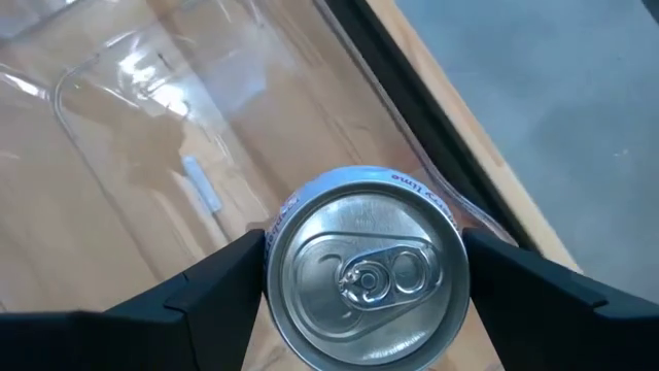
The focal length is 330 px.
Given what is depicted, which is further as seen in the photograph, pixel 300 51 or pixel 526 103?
pixel 526 103

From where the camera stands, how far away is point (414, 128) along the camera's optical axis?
0.217 meters

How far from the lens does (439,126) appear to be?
21.1cm

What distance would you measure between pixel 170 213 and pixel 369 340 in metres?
0.165

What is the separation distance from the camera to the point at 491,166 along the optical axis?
8.36 inches

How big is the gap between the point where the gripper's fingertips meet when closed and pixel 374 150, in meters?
0.119

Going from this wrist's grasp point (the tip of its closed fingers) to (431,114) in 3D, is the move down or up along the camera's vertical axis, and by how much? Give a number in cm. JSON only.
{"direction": "up", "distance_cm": 6.4}

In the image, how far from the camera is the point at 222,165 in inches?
8.39

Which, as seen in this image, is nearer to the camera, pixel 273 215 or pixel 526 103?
pixel 273 215

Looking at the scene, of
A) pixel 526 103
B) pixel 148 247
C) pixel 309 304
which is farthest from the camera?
pixel 526 103

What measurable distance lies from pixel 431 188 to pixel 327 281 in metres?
0.145

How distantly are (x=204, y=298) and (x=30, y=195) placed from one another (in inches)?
8.51

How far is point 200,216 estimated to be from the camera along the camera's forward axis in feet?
0.689

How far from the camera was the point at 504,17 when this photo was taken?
108.0 cm

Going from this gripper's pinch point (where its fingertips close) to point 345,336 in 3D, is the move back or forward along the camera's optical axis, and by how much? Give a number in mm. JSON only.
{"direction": "back", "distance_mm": 17}

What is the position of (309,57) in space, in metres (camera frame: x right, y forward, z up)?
(-0.018, 0.221, 0.085)

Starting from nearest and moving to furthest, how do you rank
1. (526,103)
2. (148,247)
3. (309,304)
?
(309,304) → (148,247) → (526,103)

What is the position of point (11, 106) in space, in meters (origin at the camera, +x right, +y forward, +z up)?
(-0.203, 0.208, 0.050)

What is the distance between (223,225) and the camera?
0.211 meters

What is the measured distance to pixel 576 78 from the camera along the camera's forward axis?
3.522 ft

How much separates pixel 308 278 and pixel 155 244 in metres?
0.156

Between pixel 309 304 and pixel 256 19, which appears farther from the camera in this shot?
pixel 256 19

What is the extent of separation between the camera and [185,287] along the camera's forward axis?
2.63 inches

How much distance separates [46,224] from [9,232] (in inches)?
0.85

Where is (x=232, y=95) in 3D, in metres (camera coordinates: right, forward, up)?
(-0.067, 0.217, 0.059)

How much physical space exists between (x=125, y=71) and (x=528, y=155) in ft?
3.656

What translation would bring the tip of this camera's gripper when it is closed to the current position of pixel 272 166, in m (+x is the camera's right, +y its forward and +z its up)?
(-0.051, 0.106, 0.031)
